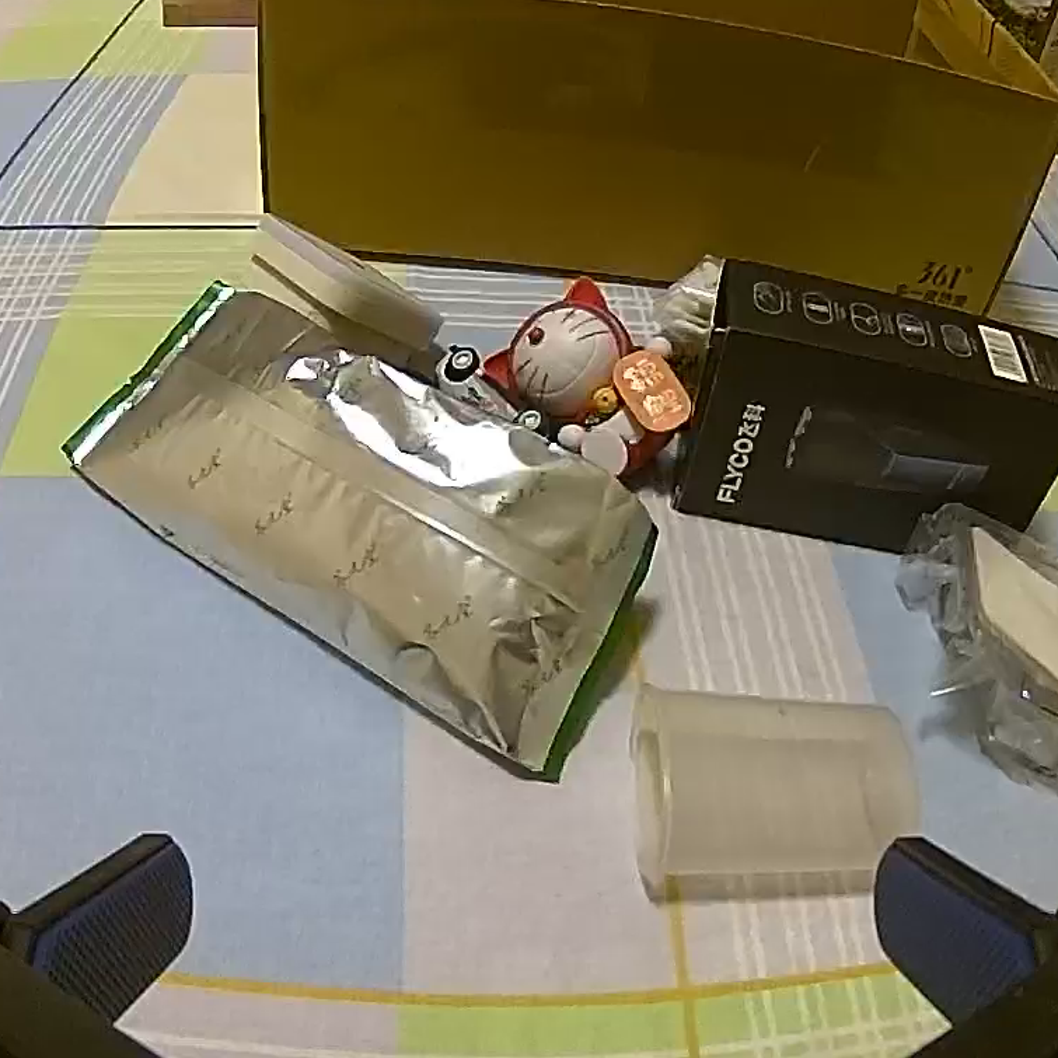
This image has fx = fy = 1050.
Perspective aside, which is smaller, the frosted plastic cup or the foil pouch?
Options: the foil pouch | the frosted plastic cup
the frosted plastic cup
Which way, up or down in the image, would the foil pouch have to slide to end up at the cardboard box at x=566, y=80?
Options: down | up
up
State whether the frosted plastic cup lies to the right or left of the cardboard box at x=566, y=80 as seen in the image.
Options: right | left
right
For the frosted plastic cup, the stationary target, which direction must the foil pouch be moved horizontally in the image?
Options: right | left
right
